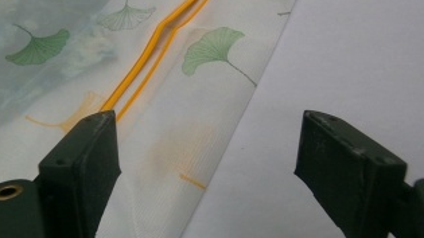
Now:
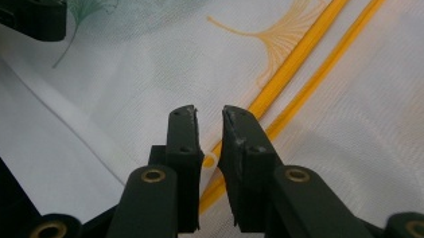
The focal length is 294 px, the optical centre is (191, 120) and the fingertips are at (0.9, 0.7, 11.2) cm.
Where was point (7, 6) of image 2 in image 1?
out of view
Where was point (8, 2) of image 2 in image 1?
out of view
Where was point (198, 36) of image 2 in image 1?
[19, 131]
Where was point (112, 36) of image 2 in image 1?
out of view
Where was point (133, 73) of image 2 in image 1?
out of view
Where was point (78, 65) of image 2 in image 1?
out of view
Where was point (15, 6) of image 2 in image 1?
out of view
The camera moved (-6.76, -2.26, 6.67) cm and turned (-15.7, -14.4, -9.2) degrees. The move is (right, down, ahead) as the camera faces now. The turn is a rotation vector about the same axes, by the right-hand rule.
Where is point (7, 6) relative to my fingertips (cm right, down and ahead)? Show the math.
In image 1: out of view, so can't triangulate
Depth ~ 13.6 cm
Right of the camera ~ -8.6 cm
Down from the camera ~ -5.4 cm
From the fingertips = (right, down, depth) - fingertips = (-8.6, -5.4, 13.6) - (0.9, 0.7, 11.2) = (-9.5, -6.1, 2.4) cm
Is that point where the fingertips would close? no
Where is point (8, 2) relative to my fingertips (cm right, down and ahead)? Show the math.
In image 1: out of view, so can't triangulate
Depth ~ 13.4 cm
Right of the camera ~ -8.5 cm
Down from the camera ~ -5.5 cm
From the fingertips = (right, down, depth) - fingertips = (-8.5, -5.5, 13.4) - (0.9, 0.7, 11.2) = (-9.4, -6.2, 2.2) cm
Is that point where the fingertips would close? no
